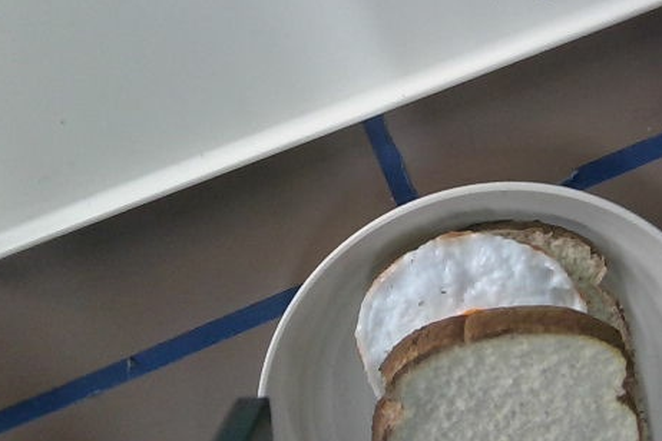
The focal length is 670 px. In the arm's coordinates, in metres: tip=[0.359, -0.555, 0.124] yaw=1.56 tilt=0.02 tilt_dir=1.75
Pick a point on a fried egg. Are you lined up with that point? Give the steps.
Fried egg: pixel (446, 282)
Where the gripper would land: (447, 288)
Offset right in the image ≈ 0.000 m
Offset up in the image ≈ 0.003 m
Image right, in the arm's axes = (cos(yaw), sin(yaw)) = (cos(1.56), sin(1.56)) = (0.011, 1.000)
Image up, in the arm's axes = (-sin(yaw), cos(yaw)) = (-1.000, 0.011)
Move = offset right · image right + offset up · image up = 0.000 · (0.011, 1.000) + 0.003 · (-1.000, 0.011) = (-0.003, 0.000) m
New position = tip + move = (0.359, -0.555) + (-0.003, 0.000) = (0.356, -0.555) m
Length of the move = √((-0.003)² + 0.000²) = 0.003 m
Lined up (within 0.02 m)? 0.003 < 0.02, so yes
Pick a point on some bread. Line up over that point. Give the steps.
Bread: pixel (512, 418)
Where the gripper would land: (447, 288)
Offset right in the image ≈ 0.021 m
Offset up in the image ≈ -0.045 m
Image right, in the arm's axes = (cos(yaw), sin(yaw)) = (cos(1.56), sin(1.56)) = (0.011, 1.000)
Image up, in the arm's axes = (-sin(yaw), cos(yaw)) = (-1.000, 0.011)
Move = offset right · image right + offset up · image up = 0.021 · (0.011, 1.000) + (-0.045) · (-1.000, 0.011) = (0.045, 0.021) m
New position = tip + move = (0.359, -0.555) + (0.045, 0.021) = (0.404, -0.534) m
Length of the move = √(0.045² + 0.021²) = 0.050 m
Lined up to begin with (within 0.02 m)? 0.050 ≥ 0.02, so no
